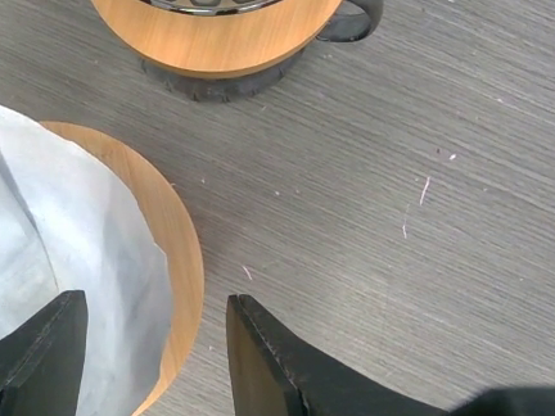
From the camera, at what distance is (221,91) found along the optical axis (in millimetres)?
331

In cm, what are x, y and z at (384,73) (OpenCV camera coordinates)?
(6.0, -7.8, 35.0)

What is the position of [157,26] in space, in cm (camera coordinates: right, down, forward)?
(-5.0, -7.6, 23.1)

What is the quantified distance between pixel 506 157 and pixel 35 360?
0.323 meters

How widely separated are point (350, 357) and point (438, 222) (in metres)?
0.095

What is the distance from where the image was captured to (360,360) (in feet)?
1.132

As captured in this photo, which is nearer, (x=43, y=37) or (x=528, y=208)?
(x=43, y=37)

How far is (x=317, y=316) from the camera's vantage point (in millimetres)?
343

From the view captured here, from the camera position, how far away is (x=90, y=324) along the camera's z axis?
135 mm

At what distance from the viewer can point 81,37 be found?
33.2cm

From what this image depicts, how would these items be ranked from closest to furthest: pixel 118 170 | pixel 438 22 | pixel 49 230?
pixel 49 230 → pixel 118 170 → pixel 438 22

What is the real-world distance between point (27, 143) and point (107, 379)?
2.52 inches

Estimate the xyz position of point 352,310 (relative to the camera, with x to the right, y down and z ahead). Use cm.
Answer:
(4.3, 6.1, 34.5)

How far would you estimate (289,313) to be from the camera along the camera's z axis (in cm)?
34.1

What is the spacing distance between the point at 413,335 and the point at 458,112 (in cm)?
13.4

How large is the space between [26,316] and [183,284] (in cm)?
6.7

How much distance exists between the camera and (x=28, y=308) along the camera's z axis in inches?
5.48

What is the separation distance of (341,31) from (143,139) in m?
0.127

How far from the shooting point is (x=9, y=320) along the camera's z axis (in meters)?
0.139

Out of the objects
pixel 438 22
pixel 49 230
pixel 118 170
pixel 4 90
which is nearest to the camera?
pixel 49 230

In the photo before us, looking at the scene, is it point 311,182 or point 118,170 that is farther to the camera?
point 311,182

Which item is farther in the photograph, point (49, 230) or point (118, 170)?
point (118, 170)

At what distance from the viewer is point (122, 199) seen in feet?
0.441
